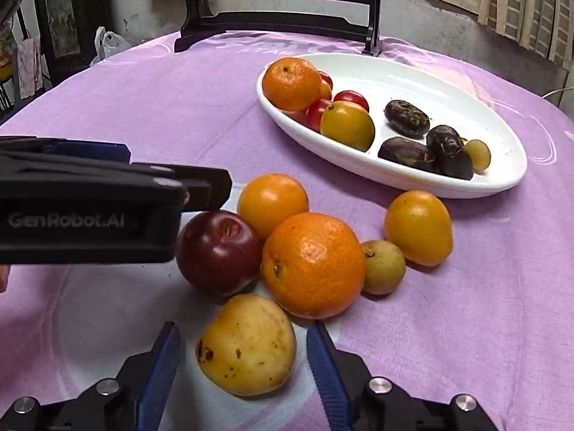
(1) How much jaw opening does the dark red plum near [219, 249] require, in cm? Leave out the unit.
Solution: 3.7
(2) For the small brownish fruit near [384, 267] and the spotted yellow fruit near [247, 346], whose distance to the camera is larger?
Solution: small brownish fruit
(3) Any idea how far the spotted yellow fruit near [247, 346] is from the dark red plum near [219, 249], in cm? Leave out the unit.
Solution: 4.4
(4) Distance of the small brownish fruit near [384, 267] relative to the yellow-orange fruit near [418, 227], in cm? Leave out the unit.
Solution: 3.2
